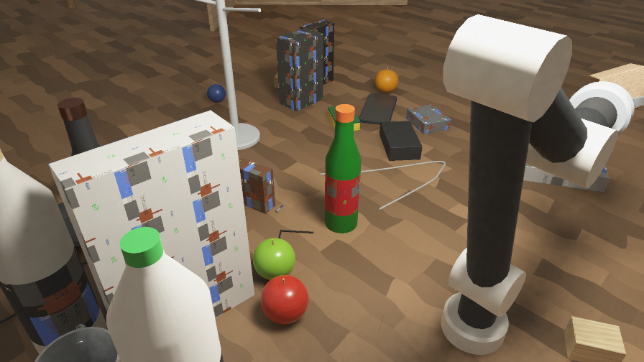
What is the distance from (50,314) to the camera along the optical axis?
573 millimetres

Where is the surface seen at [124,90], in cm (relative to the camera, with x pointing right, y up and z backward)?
(-55.2, 25.2, -132.0)

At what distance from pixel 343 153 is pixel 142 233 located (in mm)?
426

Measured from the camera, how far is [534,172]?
0.955 m

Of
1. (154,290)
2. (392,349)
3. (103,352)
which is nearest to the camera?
(154,290)

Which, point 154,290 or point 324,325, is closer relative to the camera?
point 154,290

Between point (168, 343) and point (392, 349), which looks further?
point (392, 349)

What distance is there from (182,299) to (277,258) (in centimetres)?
32.7

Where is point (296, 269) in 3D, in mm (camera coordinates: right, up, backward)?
(-41, -144, -767)

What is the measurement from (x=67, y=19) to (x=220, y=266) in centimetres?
167.0

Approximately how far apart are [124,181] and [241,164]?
14.92 inches

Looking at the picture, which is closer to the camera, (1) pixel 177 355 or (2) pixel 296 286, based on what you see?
(1) pixel 177 355

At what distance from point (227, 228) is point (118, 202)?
157mm

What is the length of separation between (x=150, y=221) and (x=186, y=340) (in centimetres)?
18.7

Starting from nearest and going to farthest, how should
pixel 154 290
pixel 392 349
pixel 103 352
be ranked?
pixel 154 290, pixel 103 352, pixel 392 349

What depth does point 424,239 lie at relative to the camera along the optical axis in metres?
0.827

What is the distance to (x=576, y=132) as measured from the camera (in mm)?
446

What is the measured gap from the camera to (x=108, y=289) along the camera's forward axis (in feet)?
1.769

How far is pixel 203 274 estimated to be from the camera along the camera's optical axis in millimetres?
630

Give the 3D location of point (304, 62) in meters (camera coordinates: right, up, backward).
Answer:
(-0.044, 0.294, -1.167)

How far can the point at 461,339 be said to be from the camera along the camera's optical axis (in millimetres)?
632

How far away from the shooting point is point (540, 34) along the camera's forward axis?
34.2 cm

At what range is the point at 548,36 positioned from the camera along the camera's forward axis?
33.8 centimetres
